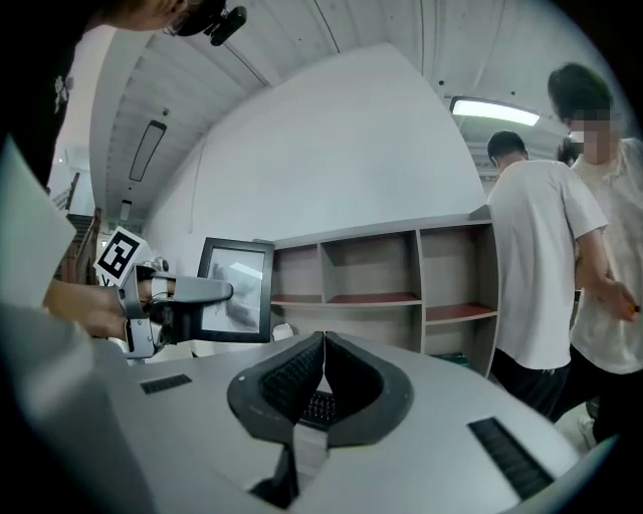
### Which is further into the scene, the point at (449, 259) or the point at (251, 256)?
The point at (449, 259)

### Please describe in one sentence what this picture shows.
A wide-angle view from a gripper shows its dark jaws over a pale surface, with a dark-framed panel held by another gripper-like device at the left, an open compartmented shelving unit behind, and people in white shirts standing at the right.

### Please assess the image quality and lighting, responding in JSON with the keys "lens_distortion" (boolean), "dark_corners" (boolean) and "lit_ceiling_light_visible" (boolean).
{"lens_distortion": true, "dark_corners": true, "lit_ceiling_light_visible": true}

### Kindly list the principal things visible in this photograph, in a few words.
Black gripper jaws, framed panel, shelving unit, people, ceiling lights, square black-and-white marker.

